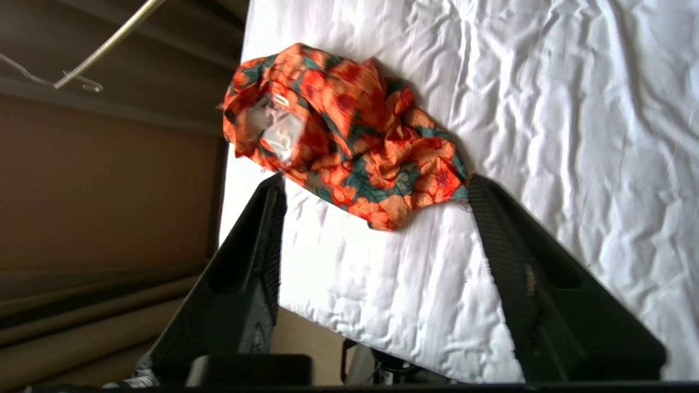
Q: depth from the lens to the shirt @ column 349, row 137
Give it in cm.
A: ~70 centimeters
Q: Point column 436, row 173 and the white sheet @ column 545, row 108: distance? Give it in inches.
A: ~8 inches
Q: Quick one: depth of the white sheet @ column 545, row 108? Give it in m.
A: ~0.58 meters
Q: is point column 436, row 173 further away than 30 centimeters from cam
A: yes
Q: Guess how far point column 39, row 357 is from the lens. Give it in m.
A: ~1.03 meters
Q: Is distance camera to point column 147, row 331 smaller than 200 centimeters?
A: yes
